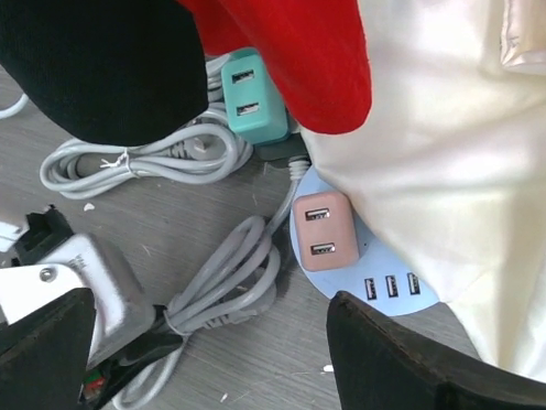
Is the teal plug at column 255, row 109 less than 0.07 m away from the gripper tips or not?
nope
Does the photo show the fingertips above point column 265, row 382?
yep
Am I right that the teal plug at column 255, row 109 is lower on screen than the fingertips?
nope
